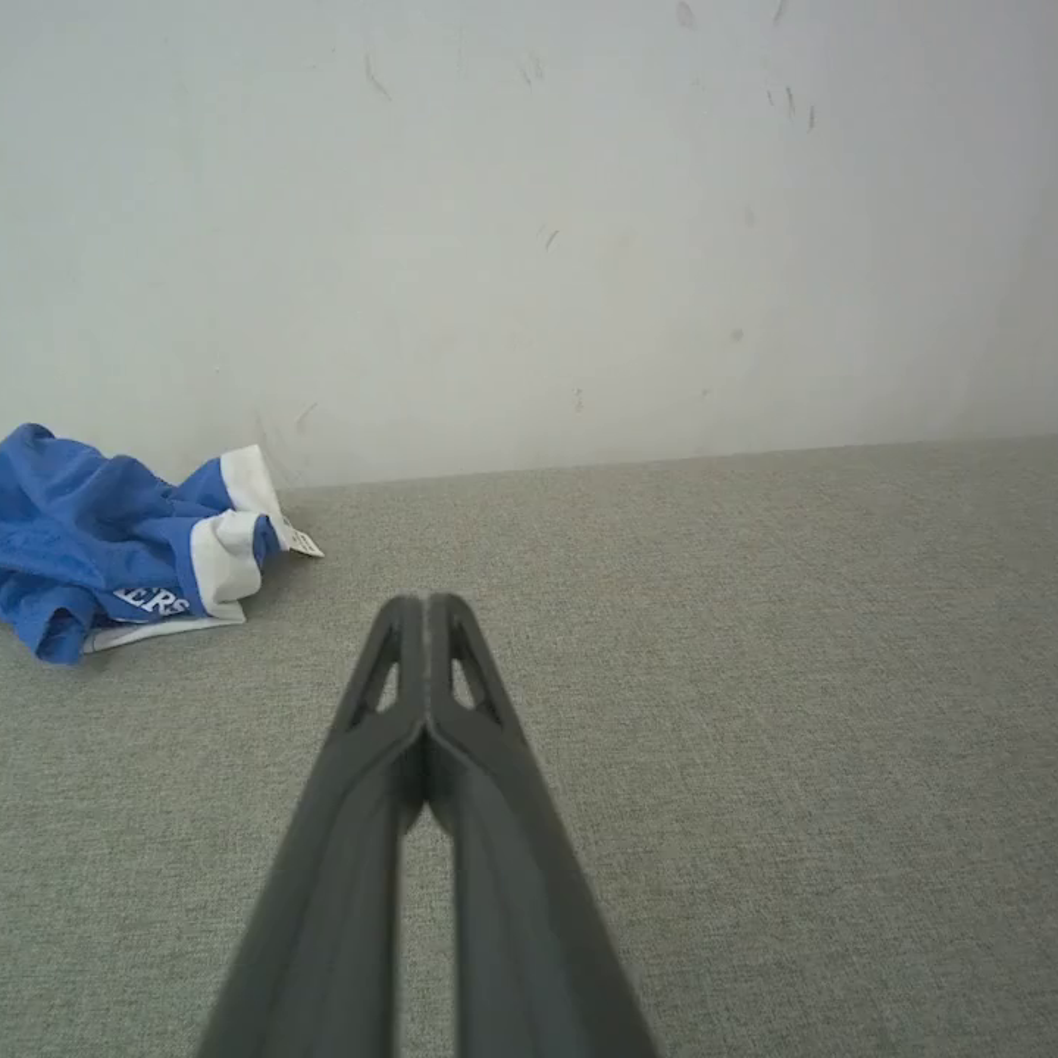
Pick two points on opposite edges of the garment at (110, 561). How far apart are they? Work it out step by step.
True size ~ 9.1 cm
Edge pixels: (102, 649), (121, 455)
Size in the image = sqrt((121 - 102)**2 + (649 - 455)**2) = 195 px
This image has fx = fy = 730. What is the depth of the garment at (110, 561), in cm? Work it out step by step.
Distance from the camera = focal length * true size / size in the image = 730 * 9.1 / 195 = 34.1 cm
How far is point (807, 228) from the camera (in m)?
0.537
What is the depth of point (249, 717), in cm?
29.3
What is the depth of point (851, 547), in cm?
36.9
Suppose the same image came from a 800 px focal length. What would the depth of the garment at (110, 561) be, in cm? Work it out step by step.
Distance from the camera = focal length * true size / size in the image = 800 * 9.1 / 195 = 37.3 cm
